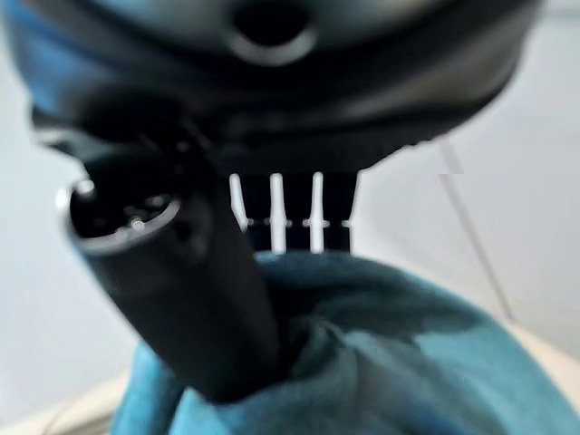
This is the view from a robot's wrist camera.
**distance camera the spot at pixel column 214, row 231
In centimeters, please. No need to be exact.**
Looks like 5 centimeters.

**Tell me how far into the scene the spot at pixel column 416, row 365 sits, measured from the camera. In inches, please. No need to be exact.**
Looks like 3 inches.

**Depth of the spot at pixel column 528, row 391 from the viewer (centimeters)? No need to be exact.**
Estimated at 8 centimeters.

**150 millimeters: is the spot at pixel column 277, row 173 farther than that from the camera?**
No

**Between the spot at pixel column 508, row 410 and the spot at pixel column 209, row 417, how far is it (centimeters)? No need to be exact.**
Straight line: 8 centimeters.

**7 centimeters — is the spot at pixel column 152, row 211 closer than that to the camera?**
Yes

